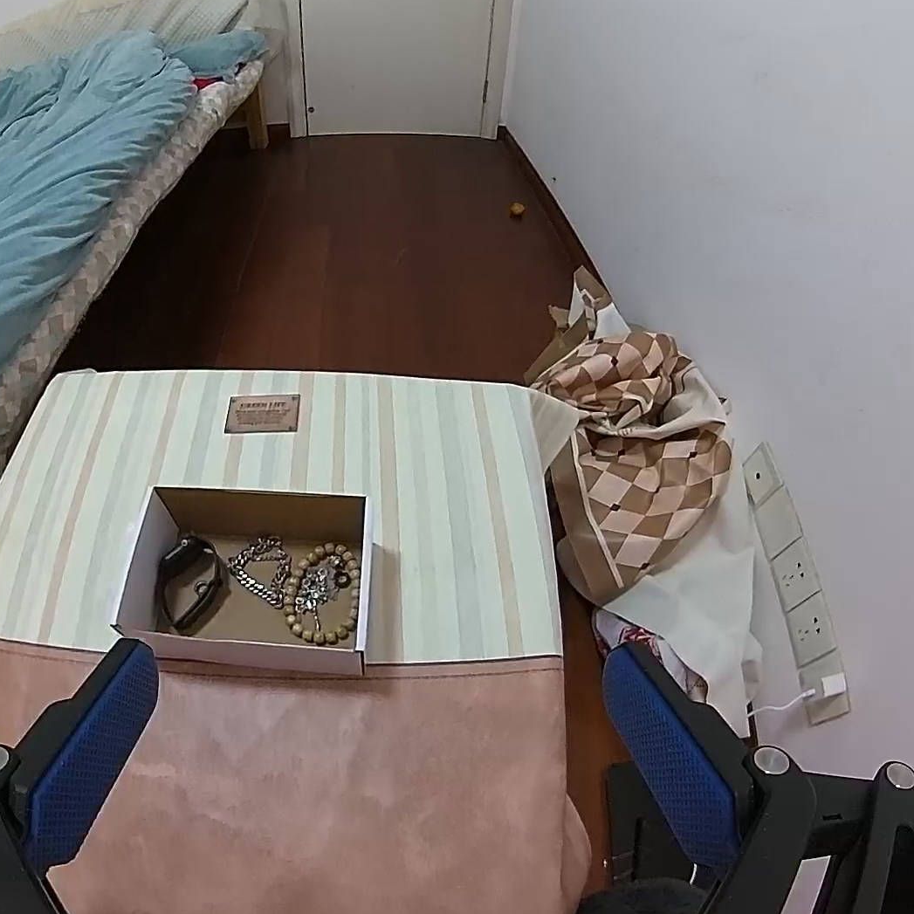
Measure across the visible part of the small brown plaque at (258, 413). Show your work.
Physical size ~ 7.5 cm
Endpoints: (227, 414), (299, 413)
Size in the image = sqrt((299 - 227)**2 + (414 - 413)**2) = 72 px
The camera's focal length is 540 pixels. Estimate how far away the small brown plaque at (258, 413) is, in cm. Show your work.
Depth = focal length * physical size / size in the image = 540 * 7.5 / 72 = 56.2 cm
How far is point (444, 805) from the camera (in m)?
0.34
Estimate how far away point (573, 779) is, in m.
0.73
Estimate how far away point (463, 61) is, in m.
1.74
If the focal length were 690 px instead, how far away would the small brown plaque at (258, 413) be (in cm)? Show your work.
Depth = focal length * physical size / size in the image = 690 * 7.5 / 72 = 71.9 cm
